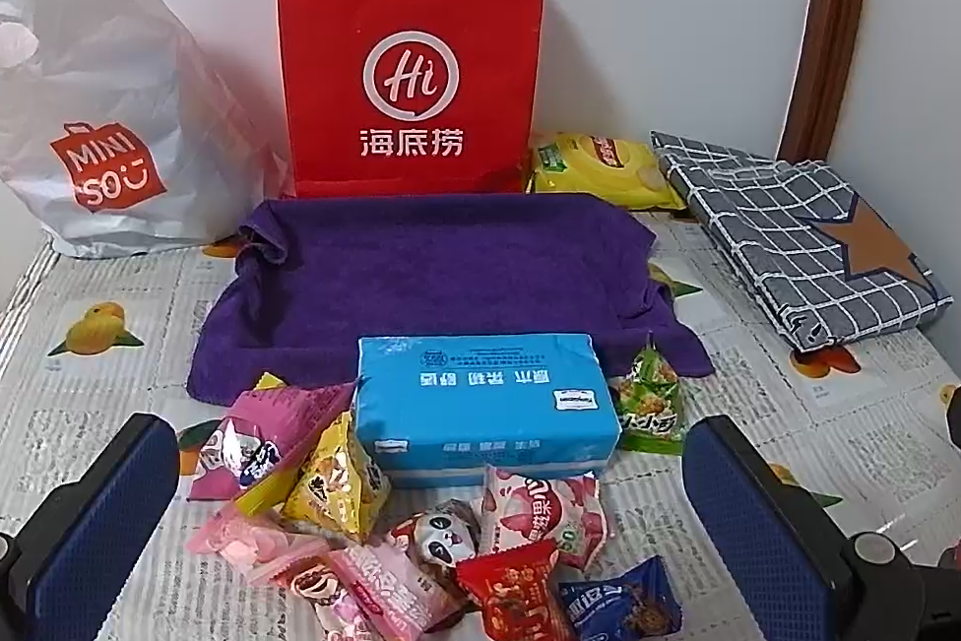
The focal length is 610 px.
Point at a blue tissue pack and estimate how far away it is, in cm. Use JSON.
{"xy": [488, 416], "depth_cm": 33.4}
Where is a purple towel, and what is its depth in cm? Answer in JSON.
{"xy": [444, 283], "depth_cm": 51.9}
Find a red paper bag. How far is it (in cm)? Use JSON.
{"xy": [410, 66], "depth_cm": 50.9}
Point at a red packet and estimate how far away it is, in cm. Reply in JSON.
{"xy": [523, 612], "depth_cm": 25.4}
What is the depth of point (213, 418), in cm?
38.9
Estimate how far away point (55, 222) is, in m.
0.499
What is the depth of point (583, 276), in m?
0.525
